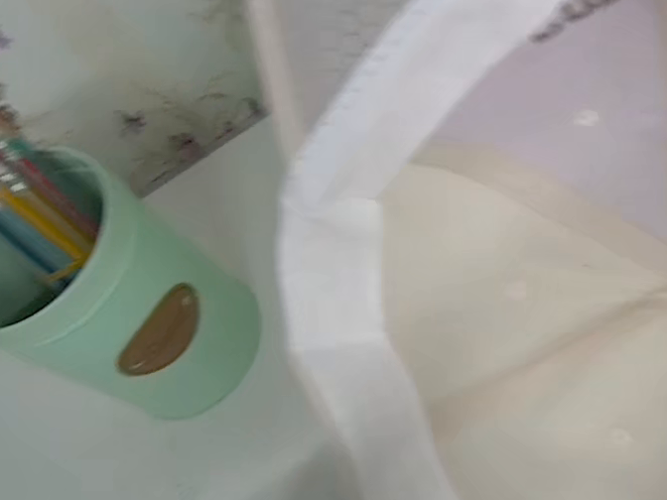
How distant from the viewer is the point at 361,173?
0.180m

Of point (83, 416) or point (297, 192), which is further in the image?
point (83, 416)

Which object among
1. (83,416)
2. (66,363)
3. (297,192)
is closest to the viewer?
(297,192)

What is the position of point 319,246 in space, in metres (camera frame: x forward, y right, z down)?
(0.186, -0.002, -0.001)

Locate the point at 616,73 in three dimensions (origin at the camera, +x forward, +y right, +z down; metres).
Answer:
(0.185, 0.083, -0.049)

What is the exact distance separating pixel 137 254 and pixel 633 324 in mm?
273

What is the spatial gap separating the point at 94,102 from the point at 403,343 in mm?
442

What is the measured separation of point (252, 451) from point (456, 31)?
0.368 metres

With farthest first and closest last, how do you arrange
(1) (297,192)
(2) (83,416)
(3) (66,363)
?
(2) (83,416), (3) (66,363), (1) (297,192)

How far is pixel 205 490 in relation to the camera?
472 millimetres

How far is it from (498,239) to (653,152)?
57 millimetres

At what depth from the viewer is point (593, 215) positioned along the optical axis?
0.216 metres

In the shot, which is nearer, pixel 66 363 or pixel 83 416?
pixel 66 363

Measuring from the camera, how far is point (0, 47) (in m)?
0.538

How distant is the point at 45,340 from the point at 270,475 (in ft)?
0.509

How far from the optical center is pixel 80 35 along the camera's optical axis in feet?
1.802

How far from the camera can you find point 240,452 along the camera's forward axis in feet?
1.554

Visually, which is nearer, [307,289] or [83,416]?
[307,289]

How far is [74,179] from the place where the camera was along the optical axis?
0.424m

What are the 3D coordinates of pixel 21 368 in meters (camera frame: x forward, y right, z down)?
(0.578, -0.220, 0.085)

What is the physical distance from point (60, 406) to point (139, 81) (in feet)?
0.775

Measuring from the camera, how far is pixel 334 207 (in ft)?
0.601

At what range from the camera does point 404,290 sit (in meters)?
0.211
